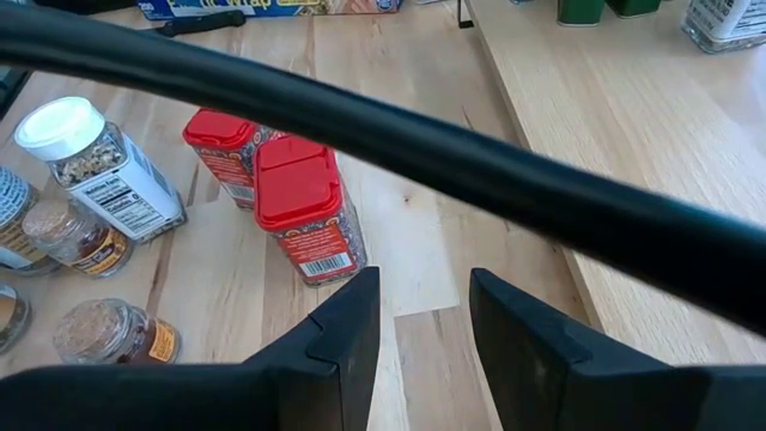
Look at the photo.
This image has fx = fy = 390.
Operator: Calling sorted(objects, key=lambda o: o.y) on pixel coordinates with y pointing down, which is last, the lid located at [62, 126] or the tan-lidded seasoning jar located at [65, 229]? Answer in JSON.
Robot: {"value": "the tan-lidded seasoning jar"}
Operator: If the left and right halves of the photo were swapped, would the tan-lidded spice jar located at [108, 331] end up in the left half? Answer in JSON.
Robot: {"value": "no"}
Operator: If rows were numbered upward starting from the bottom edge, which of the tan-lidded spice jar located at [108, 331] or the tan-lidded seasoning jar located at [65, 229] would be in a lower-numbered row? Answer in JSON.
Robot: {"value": "the tan-lidded spice jar"}
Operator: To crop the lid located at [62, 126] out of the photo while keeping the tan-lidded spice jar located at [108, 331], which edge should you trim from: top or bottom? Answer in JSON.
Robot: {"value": "top"}
